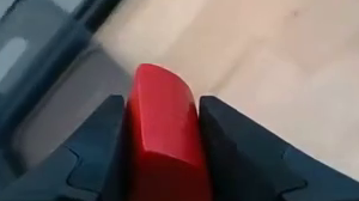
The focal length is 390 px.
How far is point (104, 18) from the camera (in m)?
0.337
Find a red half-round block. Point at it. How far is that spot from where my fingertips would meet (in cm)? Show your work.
Where the fingertips would meet: at (161, 121), depth ≈ 11.0 cm
Red half-round block: at (164, 147), depth ≈ 8.3 cm
Forward = object depth - fingertip depth = 8.3 - 11.0 = -2.7 cm
Right of the fingertips ≈ -0.2 cm
Down from the fingertips ≈ 0.1 cm
Distance = √(forward² + right² + down²) = √((-2.7)² + (-0.2)² + 0.1²) = 2.7 cm
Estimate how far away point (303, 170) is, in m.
0.066
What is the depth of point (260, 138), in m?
0.079
